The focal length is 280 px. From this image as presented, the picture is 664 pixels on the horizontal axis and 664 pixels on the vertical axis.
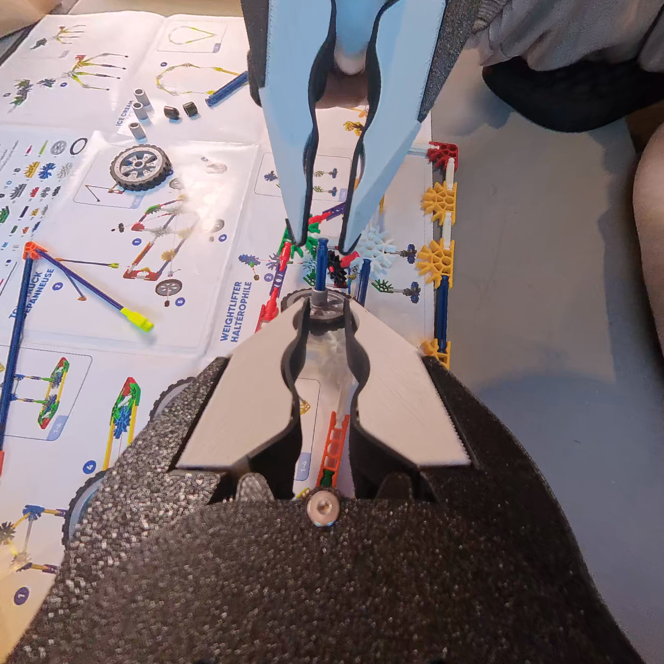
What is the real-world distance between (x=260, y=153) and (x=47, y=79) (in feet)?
0.794

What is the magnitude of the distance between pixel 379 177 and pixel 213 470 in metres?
0.131

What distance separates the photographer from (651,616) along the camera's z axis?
5.04 inches

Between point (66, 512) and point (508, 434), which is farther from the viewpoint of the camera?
point (66, 512)

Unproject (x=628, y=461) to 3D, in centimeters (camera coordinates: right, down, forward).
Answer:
(16.0, 7.0, 15.1)

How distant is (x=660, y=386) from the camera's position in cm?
16.4

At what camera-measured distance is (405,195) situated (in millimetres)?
218

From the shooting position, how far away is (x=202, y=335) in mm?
181

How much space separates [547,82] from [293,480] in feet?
1.176

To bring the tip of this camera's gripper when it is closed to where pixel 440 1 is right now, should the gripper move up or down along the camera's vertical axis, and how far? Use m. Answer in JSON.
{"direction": "up", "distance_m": 0.113}

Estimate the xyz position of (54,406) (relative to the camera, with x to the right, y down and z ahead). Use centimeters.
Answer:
(-16.5, 4.5, 16.6)

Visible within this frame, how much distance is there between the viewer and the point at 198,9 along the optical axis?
12.43 inches

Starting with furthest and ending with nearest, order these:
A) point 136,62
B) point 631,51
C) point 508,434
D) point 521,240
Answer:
1. point 136,62
2. point 631,51
3. point 521,240
4. point 508,434

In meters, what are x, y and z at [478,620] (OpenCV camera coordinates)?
(0.021, 0.041, 0.040)

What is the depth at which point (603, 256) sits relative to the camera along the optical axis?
0.195m

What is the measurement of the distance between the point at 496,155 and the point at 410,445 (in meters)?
0.266

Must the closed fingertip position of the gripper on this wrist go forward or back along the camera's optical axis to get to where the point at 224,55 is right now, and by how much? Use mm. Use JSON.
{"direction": "forward", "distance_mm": 131}

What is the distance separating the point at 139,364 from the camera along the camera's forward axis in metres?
0.174

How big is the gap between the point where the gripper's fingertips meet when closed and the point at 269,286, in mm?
62

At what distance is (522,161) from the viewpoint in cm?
22.8

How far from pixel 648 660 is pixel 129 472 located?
0.225 meters

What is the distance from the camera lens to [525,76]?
236 mm

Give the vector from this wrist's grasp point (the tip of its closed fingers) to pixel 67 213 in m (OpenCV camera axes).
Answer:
(-0.205, -0.077, 0.063)

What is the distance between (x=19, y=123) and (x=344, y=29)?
1.033 feet

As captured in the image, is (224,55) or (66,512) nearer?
(66,512)

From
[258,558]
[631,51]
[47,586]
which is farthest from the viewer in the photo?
[631,51]
